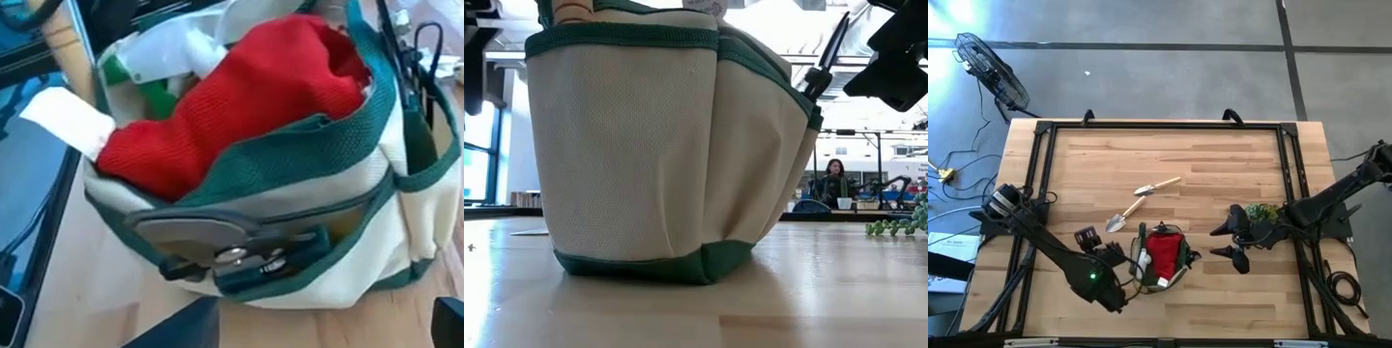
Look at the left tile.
Input: 7 centimetres forward along the gripper axis — would that still leave it short of the wooden handle located at [62, 43]?
Output: yes
Input: The wooden handle located at [62, 43] left of the gripper?
Output: yes
Input: How much up or down, in end-effector terms, separates the jaws' aim from the wooden handle located at [62, 43]? Measure in cm.
Output: up 6.9 centimetres
